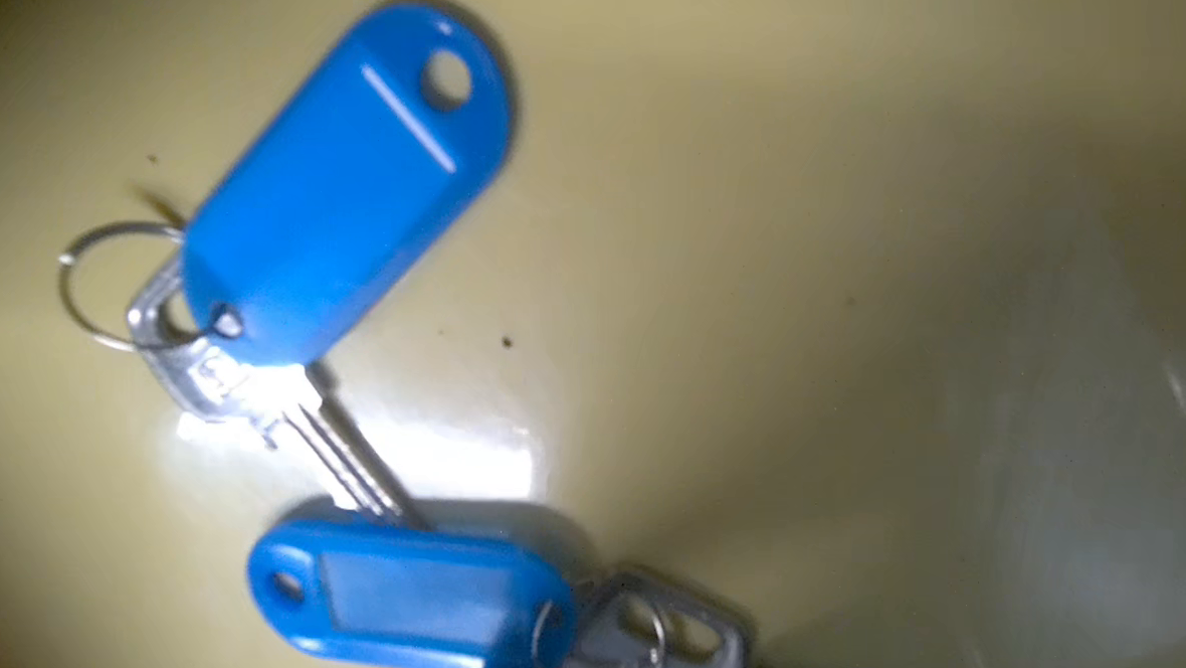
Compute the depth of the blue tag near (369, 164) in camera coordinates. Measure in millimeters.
I'd say 82 mm.
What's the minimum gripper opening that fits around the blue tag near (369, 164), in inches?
0.9 in
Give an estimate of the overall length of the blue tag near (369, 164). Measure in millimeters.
Best guess, 46 mm.
